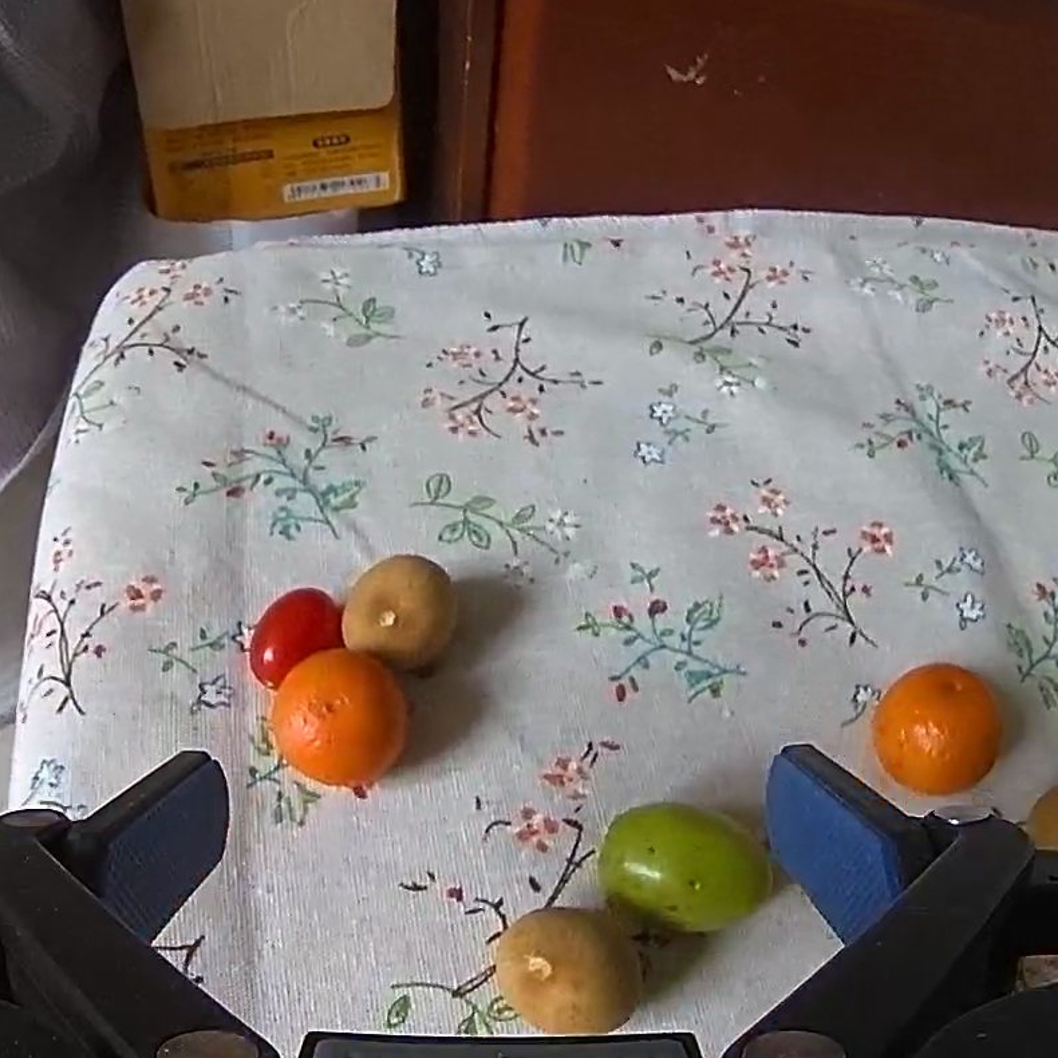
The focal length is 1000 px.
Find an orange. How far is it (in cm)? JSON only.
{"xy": [936, 725], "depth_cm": 21.2}
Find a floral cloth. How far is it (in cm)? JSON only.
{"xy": [727, 472], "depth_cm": 29.3}
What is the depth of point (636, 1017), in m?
0.189
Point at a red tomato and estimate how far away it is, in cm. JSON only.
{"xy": [303, 623], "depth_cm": 22.8}
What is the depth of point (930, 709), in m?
0.215
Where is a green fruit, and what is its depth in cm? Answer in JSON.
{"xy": [690, 871], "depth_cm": 18.9}
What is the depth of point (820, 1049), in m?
0.061
